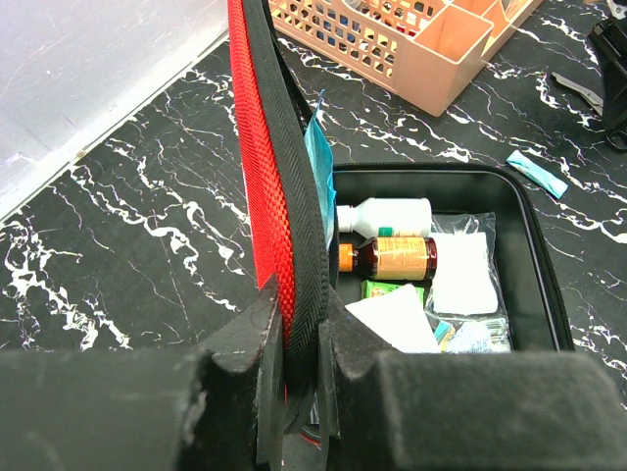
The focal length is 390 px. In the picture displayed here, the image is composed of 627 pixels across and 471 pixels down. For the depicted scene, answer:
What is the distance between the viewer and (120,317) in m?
0.423

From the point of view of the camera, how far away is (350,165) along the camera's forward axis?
15.29 inches

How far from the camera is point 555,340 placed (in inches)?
12.04

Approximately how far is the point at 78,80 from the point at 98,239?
0.208 metres

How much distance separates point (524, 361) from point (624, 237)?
0.518 m

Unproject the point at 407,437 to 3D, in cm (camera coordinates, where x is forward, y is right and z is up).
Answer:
(3.1, 0.8, -1.6)

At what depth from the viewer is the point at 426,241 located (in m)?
0.385

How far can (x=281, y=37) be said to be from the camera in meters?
0.587

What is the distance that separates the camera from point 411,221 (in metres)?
0.396

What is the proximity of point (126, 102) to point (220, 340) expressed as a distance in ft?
1.824

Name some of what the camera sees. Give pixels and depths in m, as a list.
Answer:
- white bottle (387, 216): 0.400 m
- brown bottle (396, 258): 0.378 m
- case (534, 255): 0.337 m
- gauze packet (465, 270): 0.389 m

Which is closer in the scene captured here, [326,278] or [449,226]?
[326,278]

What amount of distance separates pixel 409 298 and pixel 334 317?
27.8 centimetres

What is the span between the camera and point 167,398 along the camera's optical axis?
0.033 meters

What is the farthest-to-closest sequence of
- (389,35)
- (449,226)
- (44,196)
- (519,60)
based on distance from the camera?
(519,60), (44,196), (389,35), (449,226)

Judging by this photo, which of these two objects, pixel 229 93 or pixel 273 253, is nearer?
pixel 273 253

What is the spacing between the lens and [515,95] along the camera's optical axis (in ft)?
1.693

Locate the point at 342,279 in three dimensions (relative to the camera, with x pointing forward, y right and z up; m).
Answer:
(0.407, 0.038, -0.043)
